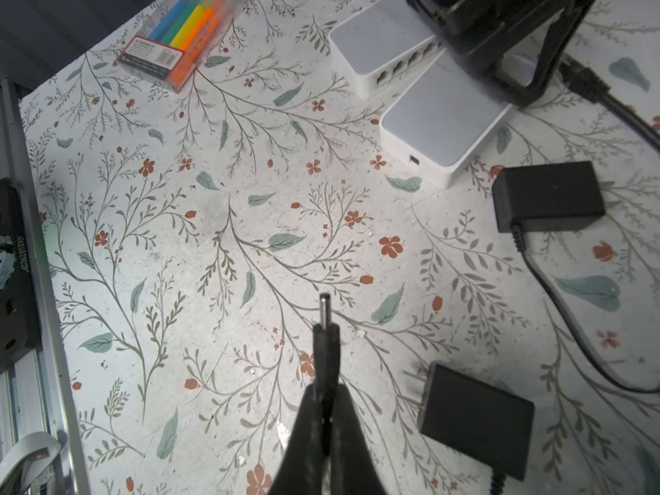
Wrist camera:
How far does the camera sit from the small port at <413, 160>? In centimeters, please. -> 20.9 cm
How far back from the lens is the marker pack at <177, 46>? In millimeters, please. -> 305 mm
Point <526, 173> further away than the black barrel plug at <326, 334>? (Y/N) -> Y
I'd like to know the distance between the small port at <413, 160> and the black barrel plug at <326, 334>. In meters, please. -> 0.166 m
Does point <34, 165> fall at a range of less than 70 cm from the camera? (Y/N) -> Y
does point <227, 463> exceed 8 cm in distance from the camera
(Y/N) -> Y
